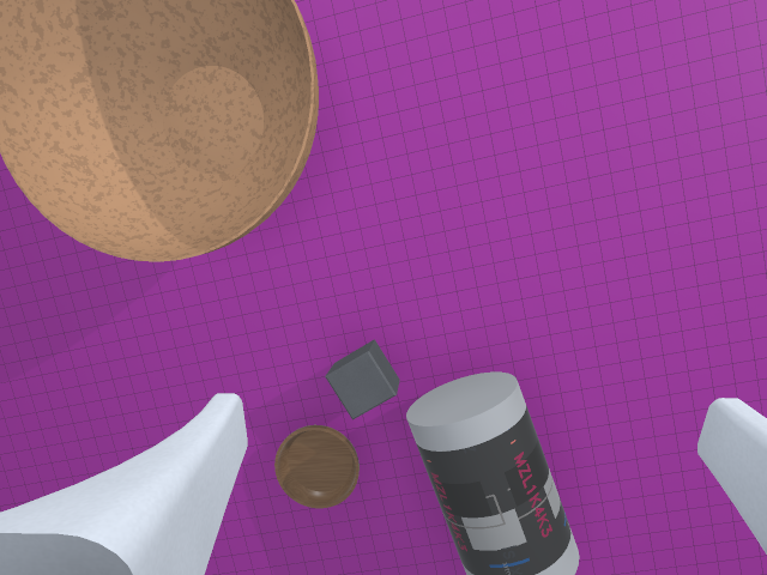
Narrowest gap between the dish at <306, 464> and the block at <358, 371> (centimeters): 2.1
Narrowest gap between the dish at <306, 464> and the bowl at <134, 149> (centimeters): 13.4
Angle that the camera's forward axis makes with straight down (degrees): 9
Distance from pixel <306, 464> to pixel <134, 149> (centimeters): 23.6
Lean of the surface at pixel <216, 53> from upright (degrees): 54
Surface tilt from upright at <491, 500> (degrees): 88
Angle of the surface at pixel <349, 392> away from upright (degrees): 90
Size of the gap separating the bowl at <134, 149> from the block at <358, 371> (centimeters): 9.7
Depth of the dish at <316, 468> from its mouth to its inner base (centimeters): 1.0
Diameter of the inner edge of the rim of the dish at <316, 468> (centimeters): 5.3
